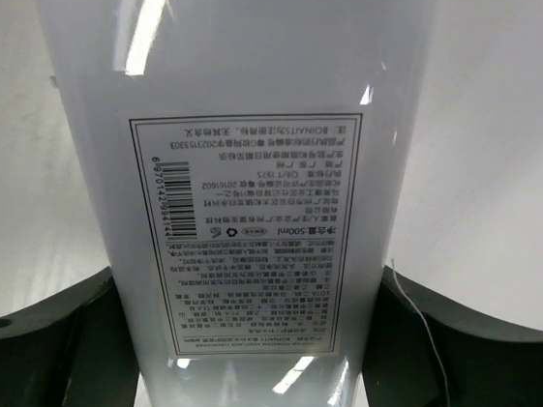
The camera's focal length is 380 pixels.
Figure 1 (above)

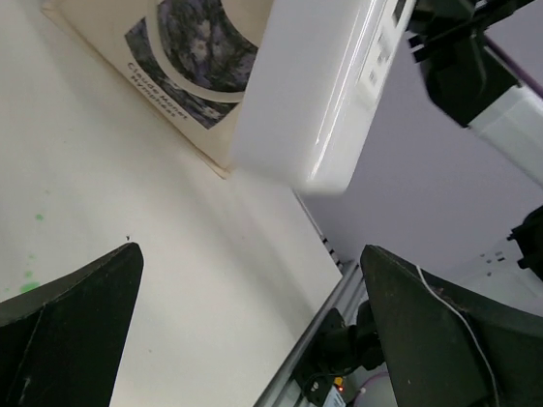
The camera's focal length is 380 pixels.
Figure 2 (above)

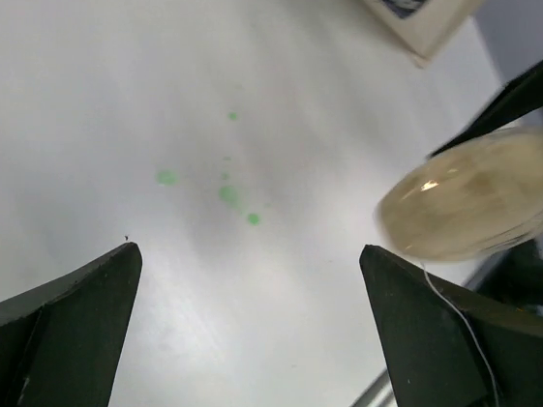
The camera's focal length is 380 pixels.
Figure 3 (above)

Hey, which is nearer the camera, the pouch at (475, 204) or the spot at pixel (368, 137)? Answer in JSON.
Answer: {"estimate": "pouch at (475, 204)"}
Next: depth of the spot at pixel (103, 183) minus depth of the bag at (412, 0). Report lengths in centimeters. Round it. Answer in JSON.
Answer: {"estimate_cm": -14}
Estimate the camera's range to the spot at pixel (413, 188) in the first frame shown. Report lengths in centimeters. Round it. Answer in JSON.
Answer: {"estimate_cm": 16}
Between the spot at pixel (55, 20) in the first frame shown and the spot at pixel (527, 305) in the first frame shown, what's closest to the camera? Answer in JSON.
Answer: {"estimate": "spot at pixel (55, 20) in the first frame shown"}
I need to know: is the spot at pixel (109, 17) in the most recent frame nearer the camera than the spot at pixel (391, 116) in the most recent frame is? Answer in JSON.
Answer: {"estimate": true}
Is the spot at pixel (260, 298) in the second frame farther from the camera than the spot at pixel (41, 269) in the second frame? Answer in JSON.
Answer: {"estimate": true}
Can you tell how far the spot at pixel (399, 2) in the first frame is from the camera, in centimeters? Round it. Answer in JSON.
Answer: {"estimate_cm": 7}
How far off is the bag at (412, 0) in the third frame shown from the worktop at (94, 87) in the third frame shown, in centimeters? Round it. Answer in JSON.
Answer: {"estimate_cm": 36}
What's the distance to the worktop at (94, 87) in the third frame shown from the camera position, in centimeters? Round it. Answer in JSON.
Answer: {"estimate_cm": 30}
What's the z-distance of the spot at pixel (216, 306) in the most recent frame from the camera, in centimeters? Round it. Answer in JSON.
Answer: {"estimate_cm": 33}
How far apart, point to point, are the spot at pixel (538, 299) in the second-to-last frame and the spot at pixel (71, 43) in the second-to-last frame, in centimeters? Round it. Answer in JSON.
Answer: {"estimate_cm": 68}
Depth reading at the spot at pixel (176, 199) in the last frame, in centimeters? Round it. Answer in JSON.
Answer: {"estimate_cm": 32}
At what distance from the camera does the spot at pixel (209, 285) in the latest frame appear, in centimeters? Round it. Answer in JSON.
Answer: {"estimate_cm": 33}
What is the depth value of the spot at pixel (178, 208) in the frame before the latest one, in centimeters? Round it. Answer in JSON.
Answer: {"estimate_cm": 53}
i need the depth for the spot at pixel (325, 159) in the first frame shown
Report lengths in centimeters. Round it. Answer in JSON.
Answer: {"estimate_cm": 8}
